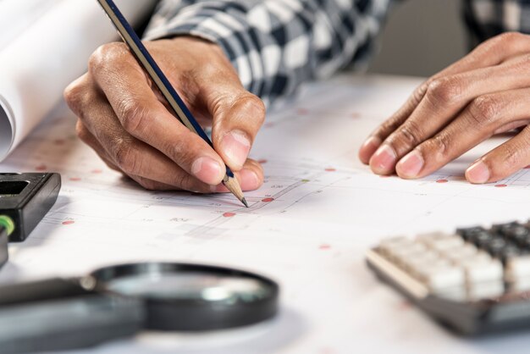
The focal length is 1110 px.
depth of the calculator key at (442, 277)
about 44.1 centimetres

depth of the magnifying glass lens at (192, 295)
about 43.7 centimetres

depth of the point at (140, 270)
about 45.1 centimetres

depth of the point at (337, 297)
about 46.6 centimetres

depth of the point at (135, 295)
about 43.8 centimetres

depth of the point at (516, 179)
about 59.9 centimetres

